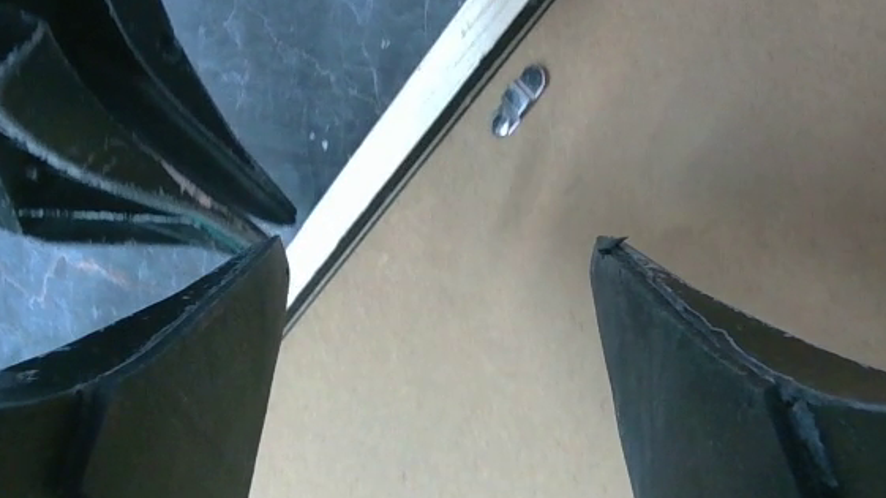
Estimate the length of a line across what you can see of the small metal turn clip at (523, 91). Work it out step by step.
Physical span ≈ 2.3 cm
Opposite edges: (492, 133), (543, 66)
Span in pixels = √((543 − 492)² + (133 − 66)²) = 84 px
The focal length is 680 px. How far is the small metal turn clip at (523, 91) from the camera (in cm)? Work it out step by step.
Depth = focal length × physical span ÷ span in pixels = 680 × 2.3 ÷ 84 = 18.6 cm
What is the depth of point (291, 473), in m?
0.26
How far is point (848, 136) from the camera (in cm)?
13.9
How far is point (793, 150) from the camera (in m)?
0.15
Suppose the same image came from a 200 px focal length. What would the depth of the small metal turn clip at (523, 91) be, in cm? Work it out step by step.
Depth = focal length × physical span ÷ span in pixels = 200 × 2.3 ÷ 84 = 5.5 cm
